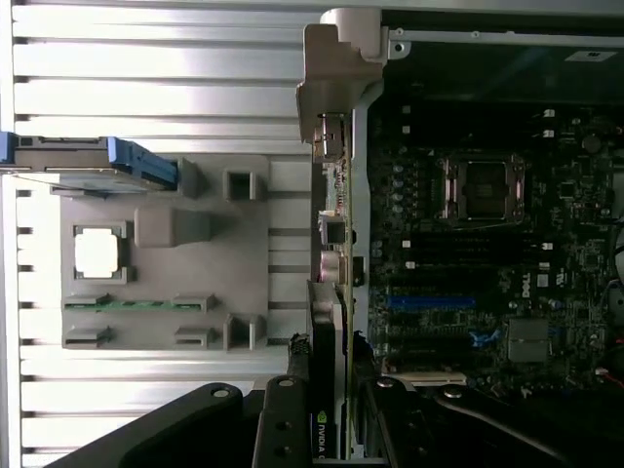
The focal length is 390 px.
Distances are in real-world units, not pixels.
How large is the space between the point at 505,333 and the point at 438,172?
0.614ft

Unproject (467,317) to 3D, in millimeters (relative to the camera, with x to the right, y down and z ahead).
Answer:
(166, 84, 406)

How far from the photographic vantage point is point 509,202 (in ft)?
1.305

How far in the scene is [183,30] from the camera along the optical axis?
1.329ft

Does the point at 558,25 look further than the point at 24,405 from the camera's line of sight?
No

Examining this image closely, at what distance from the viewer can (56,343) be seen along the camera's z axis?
0.412 m

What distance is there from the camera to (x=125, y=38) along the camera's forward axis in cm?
40.4

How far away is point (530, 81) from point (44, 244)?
51.1 centimetres

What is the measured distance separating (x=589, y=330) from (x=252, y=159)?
40.8 centimetres

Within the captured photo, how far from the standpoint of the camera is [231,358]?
416mm

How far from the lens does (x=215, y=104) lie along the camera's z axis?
409mm

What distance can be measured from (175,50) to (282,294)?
11.25 inches

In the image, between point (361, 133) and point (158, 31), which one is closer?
point (361, 133)

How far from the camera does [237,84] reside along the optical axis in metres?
0.409

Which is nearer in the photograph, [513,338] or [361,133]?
[361,133]

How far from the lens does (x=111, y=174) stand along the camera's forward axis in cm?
27.2

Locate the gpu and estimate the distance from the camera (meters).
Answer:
(331,323), 0.136 meters

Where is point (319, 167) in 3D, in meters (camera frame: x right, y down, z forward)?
(0.008, -0.073, 0.395)
